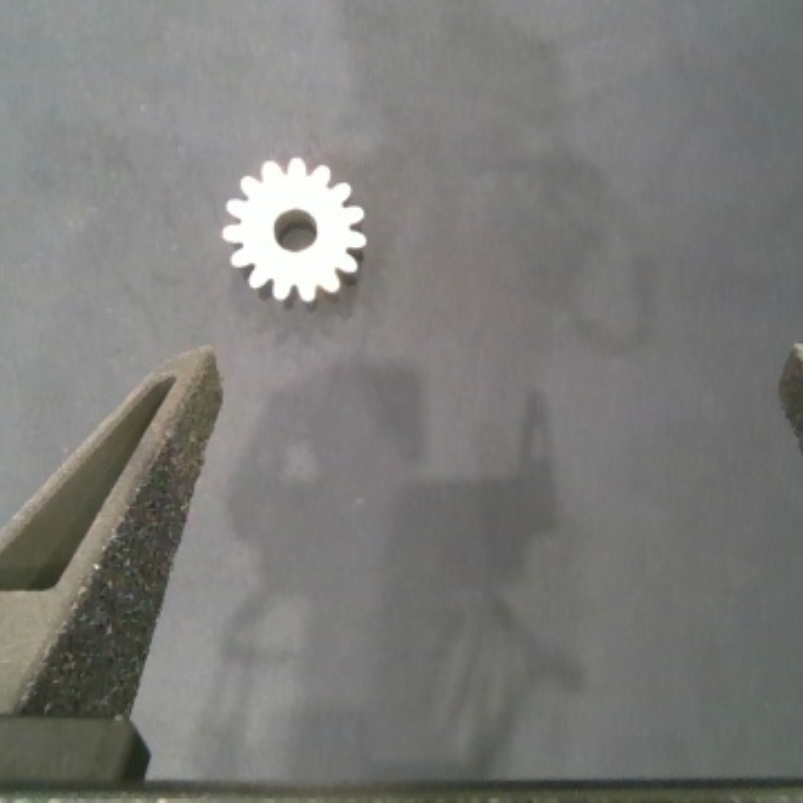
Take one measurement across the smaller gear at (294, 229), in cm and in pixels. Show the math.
Actual size: about 4.7 cm
Endpoints: (244, 179), (338, 274)
Size in the image = sqrt((338 - 244)^2 + (274 - 179)^2) = 134 px
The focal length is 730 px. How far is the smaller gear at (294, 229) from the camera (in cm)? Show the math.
Distance = focal length * actual size / size in the image = 730 * 4.7 / 134 = 25.6 cm
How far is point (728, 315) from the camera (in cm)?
31.5
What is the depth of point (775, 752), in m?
0.331
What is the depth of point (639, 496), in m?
0.315
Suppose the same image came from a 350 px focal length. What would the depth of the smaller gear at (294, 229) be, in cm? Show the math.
Distance = focal length * actual size / size in the image = 350 * 4.7 / 134 = 12.3 cm
